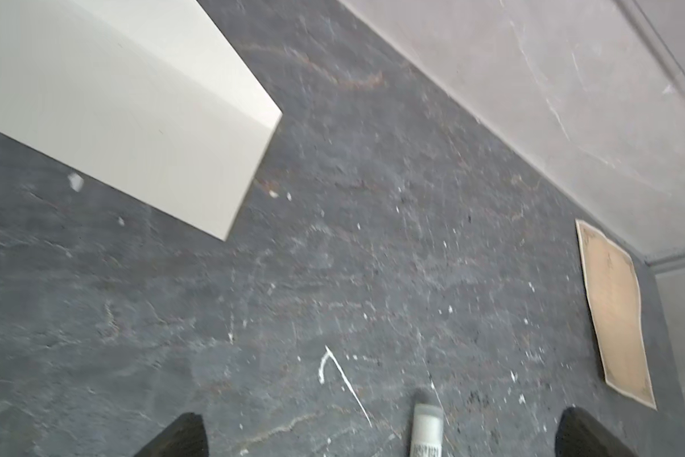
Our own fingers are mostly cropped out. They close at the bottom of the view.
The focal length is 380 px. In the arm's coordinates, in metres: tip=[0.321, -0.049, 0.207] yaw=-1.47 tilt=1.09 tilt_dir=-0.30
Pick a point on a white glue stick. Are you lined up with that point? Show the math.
White glue stick: at (427, 427)
Where the gripper would land, going straight down: (187, 438)
Error right in the image ~ 0.178 m
Error up in the image ~ 0.005 m
Image right, in the arm's axes = (cos(yaw), sin(yaw)) = (cos(-1.47), sin(-1.47)) = (0.101, -0.995)
Image up, in the arm's axes = (-sin(yaw), cos(yaw)) = (0.995, 0.101)
Move = error right * image right + error up * image up = 0.178 * (0.101, -0.995) + 0.005 * (0.995, 0.101) = (0.023, -0.177) m
New position = tip + move = (0.321, -0.049) + (0.023, -0.177) = (0.344, -0.226) m
Distance to move = sqrt(0.023**2 + (-0.177)**2) = 0.178 m
Lined up (within 0.02 m)? 0.178 >= 0.02, so no
